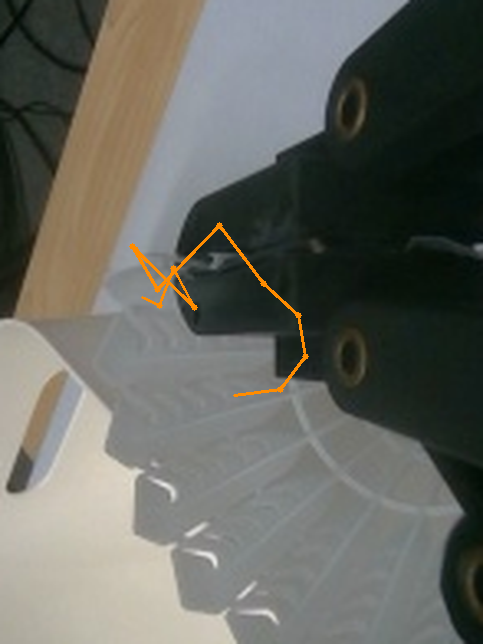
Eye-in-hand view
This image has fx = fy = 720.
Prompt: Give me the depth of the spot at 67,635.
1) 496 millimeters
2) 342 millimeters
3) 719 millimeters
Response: 2)

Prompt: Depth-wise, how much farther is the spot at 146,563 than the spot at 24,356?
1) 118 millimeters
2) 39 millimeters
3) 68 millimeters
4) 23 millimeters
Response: 1)

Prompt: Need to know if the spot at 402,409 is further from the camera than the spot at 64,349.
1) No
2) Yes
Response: 1)

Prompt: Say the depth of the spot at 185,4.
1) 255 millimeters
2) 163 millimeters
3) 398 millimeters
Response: 3)

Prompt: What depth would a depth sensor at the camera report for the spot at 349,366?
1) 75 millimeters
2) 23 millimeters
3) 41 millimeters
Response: 1)

